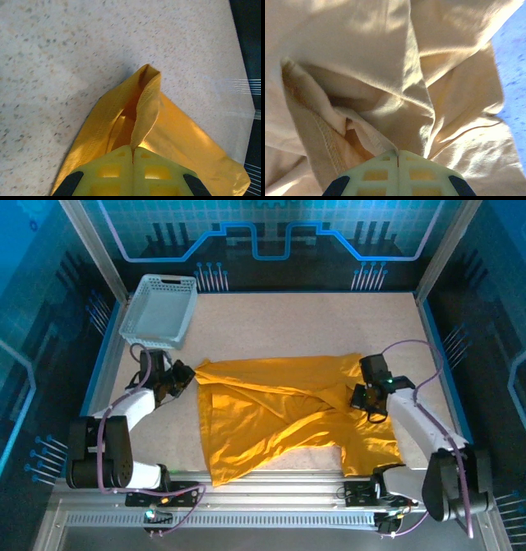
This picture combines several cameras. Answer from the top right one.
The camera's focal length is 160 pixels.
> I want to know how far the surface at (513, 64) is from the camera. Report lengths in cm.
14.5 centimeters.
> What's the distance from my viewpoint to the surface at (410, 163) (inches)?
It's roughly 2.9 inches from the lens.
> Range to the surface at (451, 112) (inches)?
Depth: 5.8 inches.
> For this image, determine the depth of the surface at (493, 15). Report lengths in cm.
About 12.2 centimeters from the camera.
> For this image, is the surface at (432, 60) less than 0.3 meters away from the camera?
yes
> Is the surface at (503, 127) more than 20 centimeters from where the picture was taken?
no
